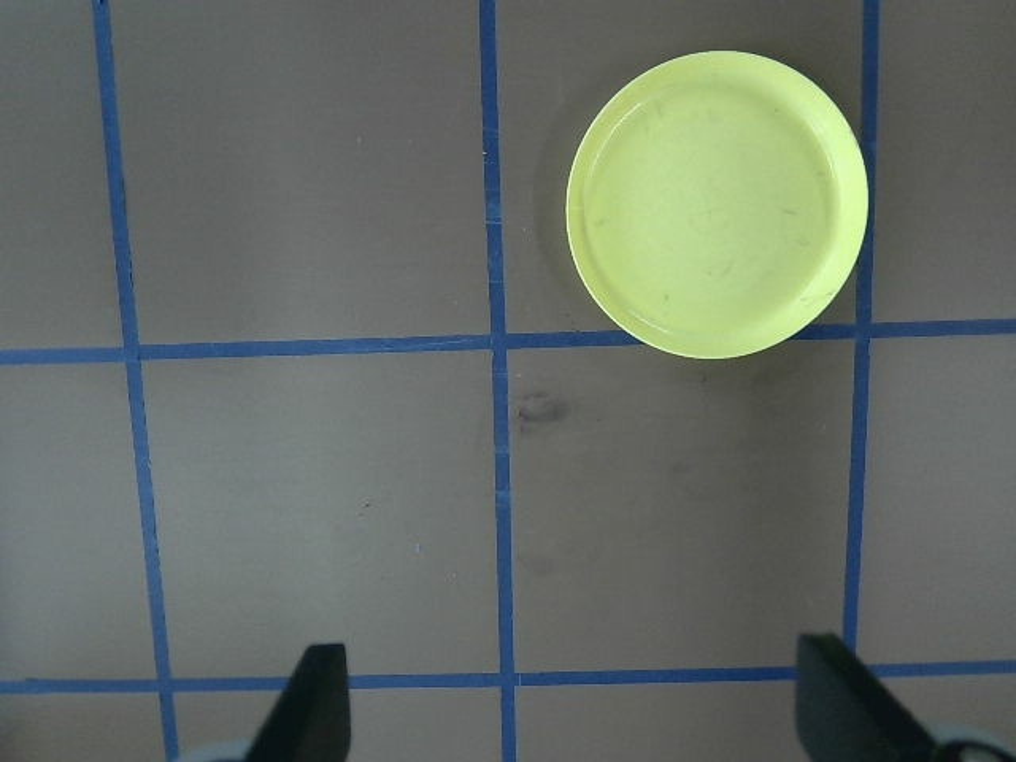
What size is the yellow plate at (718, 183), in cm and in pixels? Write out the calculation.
Real size: about 18.5 cm
Opposite edges: (579, 273), (853, 136)
Size in pixels = sqrt((853 - 579)^2 + (273 - 136)^2) = 306 px
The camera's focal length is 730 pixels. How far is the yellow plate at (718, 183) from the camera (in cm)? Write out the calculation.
Distance = focal length * real size / size in pixels = 730 * 18.5 / 306 = 44.1 cm
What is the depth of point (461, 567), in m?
0.51
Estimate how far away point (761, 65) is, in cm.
44.2
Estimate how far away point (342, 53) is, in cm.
45.9
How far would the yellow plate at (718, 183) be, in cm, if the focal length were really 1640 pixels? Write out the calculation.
Distance = focal length * real size / size in pixels = 1640 * 18.5 / 306 = 99.2 cm
